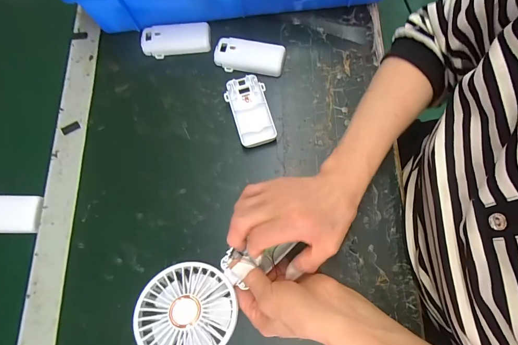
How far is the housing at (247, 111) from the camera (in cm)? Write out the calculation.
Edge pixels: (240, 78), (259, 146)
Real span ~ 9.1 cm
Apparent span = sqrt((259 - 240)**2 + (146 - 78)**2) = 71 px
Focal length ~ 300 px
Depth = focal length * real span / apparent span = 300 * 9.1 / 71 = 38.5 cm
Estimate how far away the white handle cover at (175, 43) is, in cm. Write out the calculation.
Edge pixels: (140, 43), (210, 38)
Real span ~ 9.7 cm
Apparent span = sqrt((210 - 140)**2 + (43 - 38)**2) = 70 px
Depth = focal length * real span / apparent span = 300 * 9.7 / 70 = 41.6 cm
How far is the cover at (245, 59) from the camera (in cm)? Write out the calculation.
Edge pixels: (213, 52), (284, 61)
Real span ~ 9.6 cm
Apparent span = sqrt((284 - 213)**2 + (61 - 52)**2) = 72 px
Depth = focal length * real span / apparent span = 300 * 9.6 / 72 = 40.0 cm
